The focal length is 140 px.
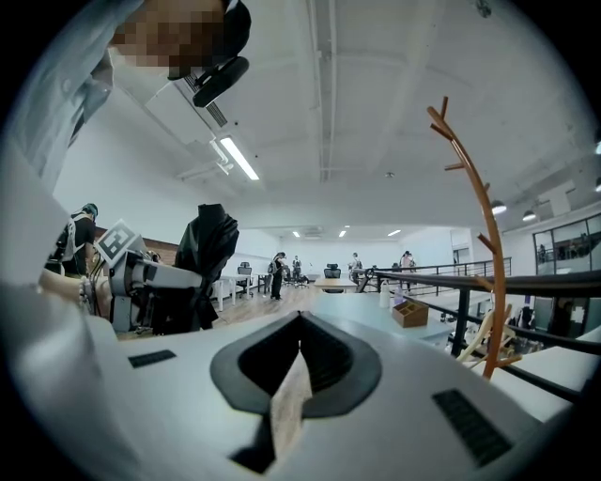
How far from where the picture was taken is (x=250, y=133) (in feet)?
7.390

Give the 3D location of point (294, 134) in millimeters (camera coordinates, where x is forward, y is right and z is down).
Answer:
(2387, -155, -2065)

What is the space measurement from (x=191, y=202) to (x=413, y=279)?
420.3 cm

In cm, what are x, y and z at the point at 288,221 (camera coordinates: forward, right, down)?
(380.6, -36.9, -51.7)

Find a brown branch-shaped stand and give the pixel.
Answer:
[497,258]

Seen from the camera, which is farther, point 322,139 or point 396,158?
point 396,158

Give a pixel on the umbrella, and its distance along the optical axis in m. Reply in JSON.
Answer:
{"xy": [207, 253], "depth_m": 0.182}

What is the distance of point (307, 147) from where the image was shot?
2.748 meters

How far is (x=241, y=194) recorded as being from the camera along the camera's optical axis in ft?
13.493

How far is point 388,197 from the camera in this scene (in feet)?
11.447

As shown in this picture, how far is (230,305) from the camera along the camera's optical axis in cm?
334.6

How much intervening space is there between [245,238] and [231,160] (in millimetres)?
3282

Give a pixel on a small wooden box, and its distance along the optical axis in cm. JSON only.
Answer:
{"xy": [411, 311], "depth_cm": 66.4}

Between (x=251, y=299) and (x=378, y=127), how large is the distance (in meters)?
5.619

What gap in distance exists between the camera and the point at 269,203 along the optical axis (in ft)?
12.946

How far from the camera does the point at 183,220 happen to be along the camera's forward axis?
101.41 inches

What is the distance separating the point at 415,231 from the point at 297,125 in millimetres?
5691

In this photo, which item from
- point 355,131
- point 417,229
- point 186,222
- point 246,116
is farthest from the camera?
point 417,229

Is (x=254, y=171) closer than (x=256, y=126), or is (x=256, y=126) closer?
(x=256, y=126)

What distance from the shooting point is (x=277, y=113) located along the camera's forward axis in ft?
6.219
